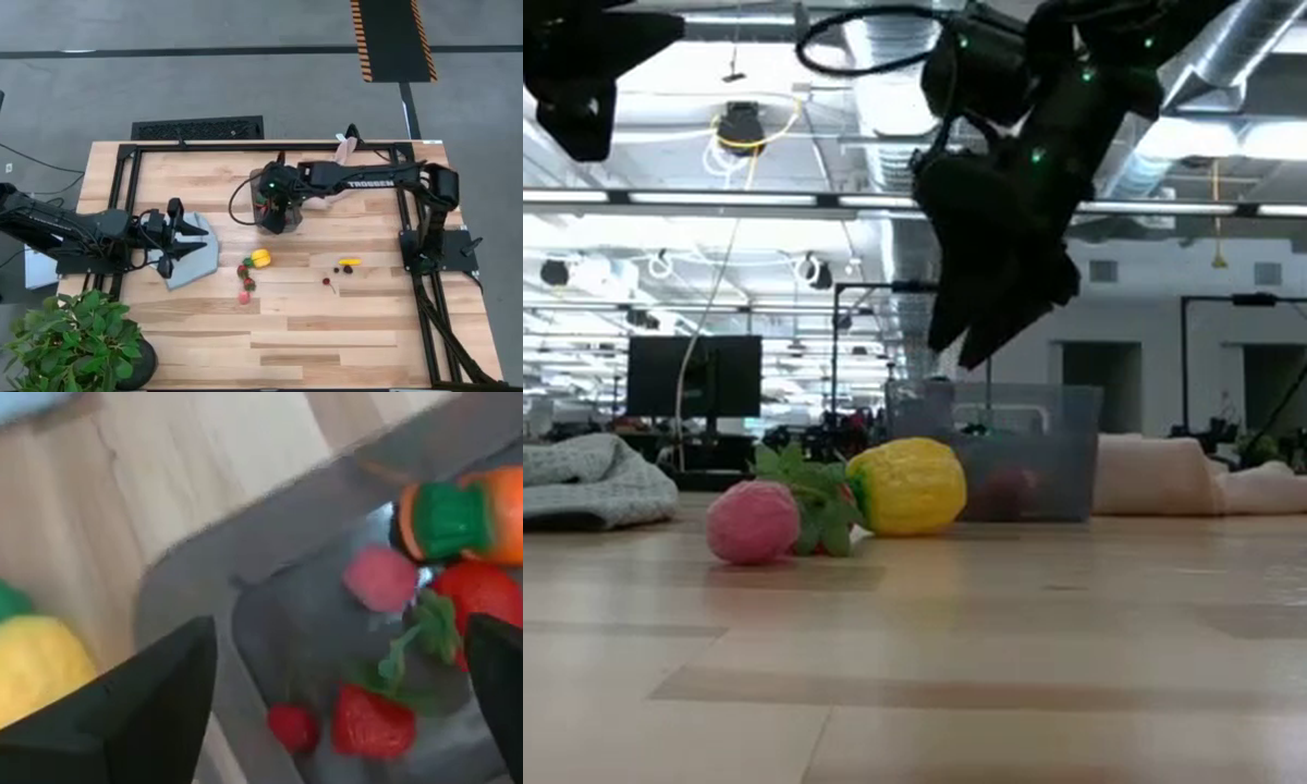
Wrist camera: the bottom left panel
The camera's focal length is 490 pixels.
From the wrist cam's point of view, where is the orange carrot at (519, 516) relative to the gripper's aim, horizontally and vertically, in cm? Correction is 7.1 centimetres to the right and 0.4 centimetres up.
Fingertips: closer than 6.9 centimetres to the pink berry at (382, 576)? No.
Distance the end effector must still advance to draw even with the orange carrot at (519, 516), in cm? About 7.6 centimetres, forward only.
